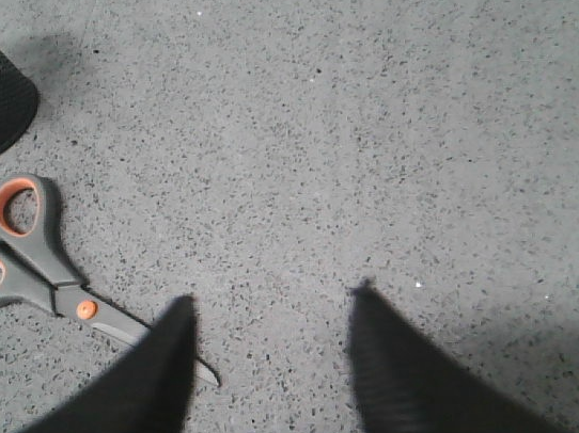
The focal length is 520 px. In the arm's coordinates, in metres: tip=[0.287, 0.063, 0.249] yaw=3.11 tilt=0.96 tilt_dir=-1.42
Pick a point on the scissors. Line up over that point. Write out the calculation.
Scissors: pixel (41, 276)
Going straight down, the gripper lands at: (359, 424)
Gap right in the picture ≈ -0.166 m
Gap up in the picture ≈ 0.084 m
Picture right, in the arm's axes = (cos(yaw), sin(yaw)) = (cos(3.11), sin(3.11)) = (-1.000, 0.032)
Picture up, in the arm's axes = (-sin(yaw), cos(yaw)) = (-0.032, -1.000)
Move = gap right × picture right + gap up × picture up = -0.166 × (-1.000, 0.032) + 0.084 × (-0.032, -1.000) = (0.163, -0.089) m
Target = tip + move = (0.287, 0.063) + (0.163, -0.089) = (0.450, -0.026) m
Distance to move = √(0.163² + (-0.089)²) = 0.186 m
Lined up before the move (within 0.02 m)? 0.186 ≥ 0.02, so no
